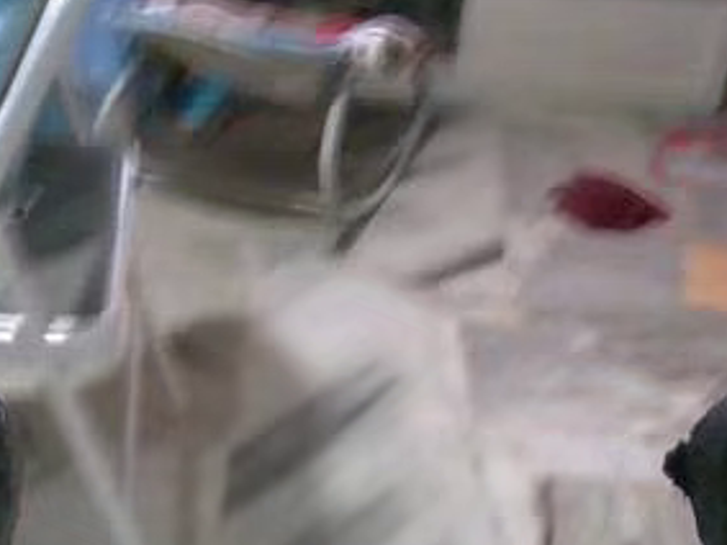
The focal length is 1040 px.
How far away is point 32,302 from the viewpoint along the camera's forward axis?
77.8 centimetres

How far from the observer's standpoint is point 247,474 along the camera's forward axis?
1254 mm

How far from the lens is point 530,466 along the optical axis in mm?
1307

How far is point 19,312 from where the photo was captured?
2.553 feet

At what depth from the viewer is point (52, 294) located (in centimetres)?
83.6

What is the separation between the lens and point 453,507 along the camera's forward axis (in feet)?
4.04

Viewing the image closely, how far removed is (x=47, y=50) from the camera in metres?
0.68
